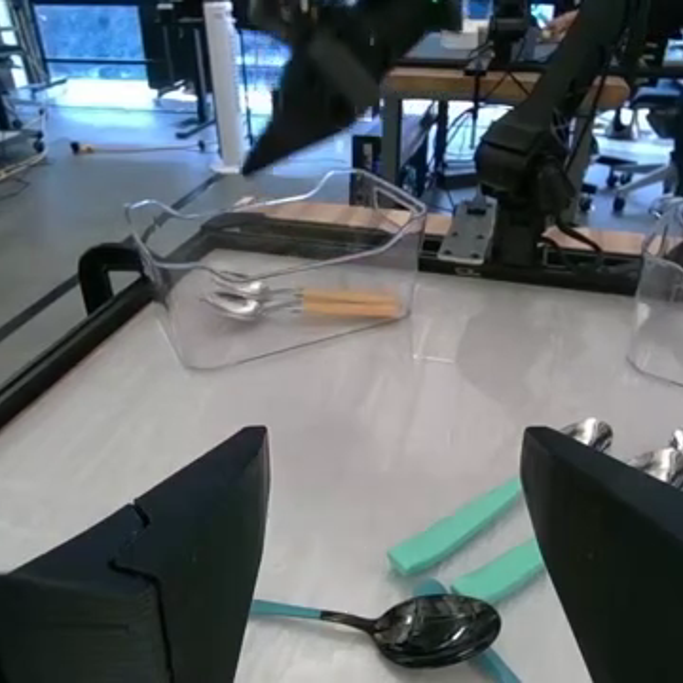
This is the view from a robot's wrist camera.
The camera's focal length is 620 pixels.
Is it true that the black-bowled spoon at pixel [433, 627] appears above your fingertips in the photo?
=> no
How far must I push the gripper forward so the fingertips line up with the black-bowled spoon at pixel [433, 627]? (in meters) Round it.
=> 0.14
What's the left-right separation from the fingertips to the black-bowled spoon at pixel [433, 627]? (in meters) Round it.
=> right 0.04
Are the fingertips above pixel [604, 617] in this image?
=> yes
